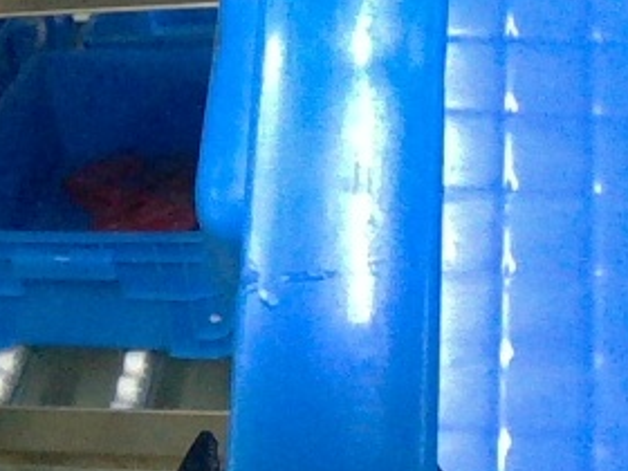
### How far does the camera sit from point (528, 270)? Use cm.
23.0 cm

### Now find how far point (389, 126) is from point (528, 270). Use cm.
16.3 cm

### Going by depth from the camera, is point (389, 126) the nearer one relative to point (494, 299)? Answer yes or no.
Yes

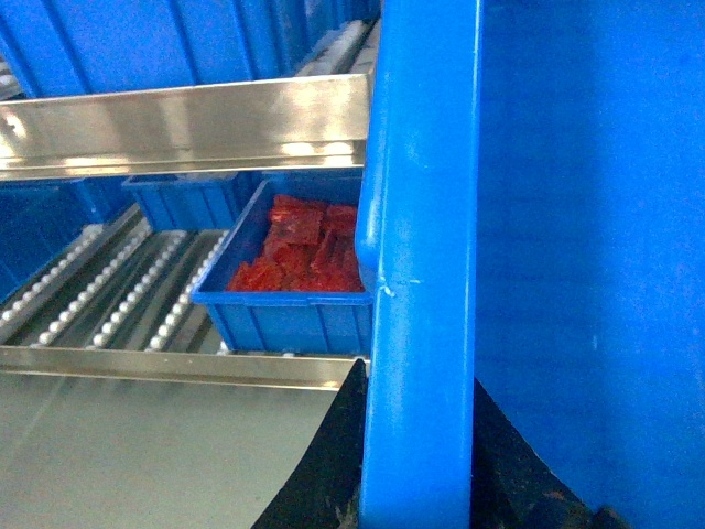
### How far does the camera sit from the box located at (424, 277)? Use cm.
6.7 cm

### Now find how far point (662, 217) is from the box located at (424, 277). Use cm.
21.2 cm

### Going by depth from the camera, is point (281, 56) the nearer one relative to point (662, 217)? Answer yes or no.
No

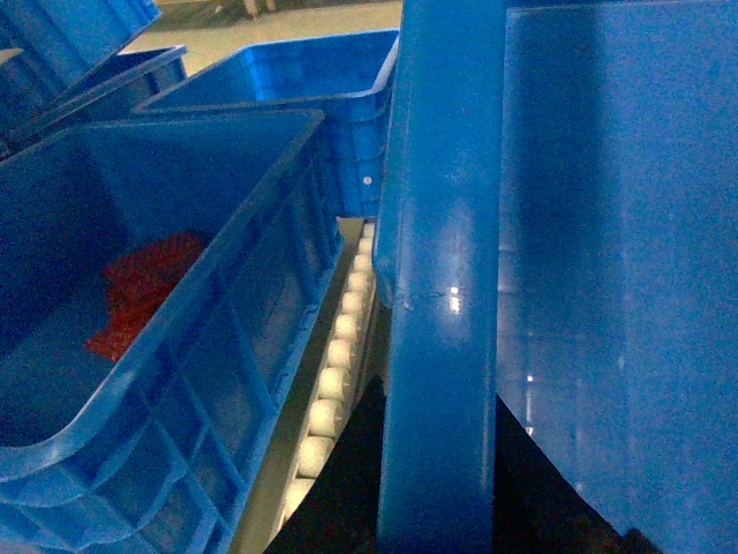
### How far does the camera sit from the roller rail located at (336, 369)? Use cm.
42.1 cm

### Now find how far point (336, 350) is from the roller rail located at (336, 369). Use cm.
2.5 cm

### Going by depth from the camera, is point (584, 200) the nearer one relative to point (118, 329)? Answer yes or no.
Yes

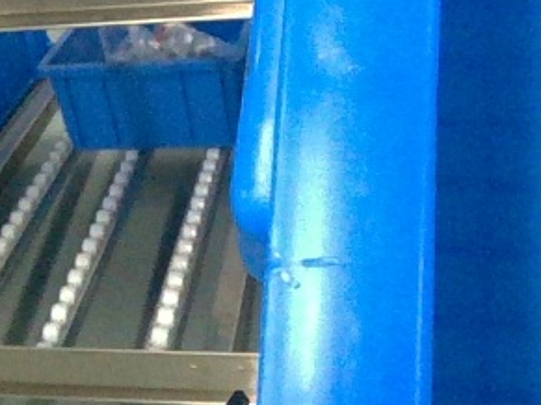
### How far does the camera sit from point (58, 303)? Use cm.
104.6 cm

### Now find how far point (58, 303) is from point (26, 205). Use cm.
25.9 cm

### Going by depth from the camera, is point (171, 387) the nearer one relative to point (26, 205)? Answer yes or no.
Yes

